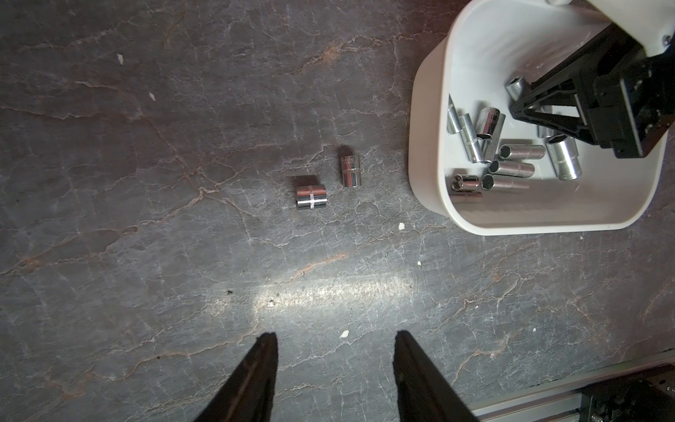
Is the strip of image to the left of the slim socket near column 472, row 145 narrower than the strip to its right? no
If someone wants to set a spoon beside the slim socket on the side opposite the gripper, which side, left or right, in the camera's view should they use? right
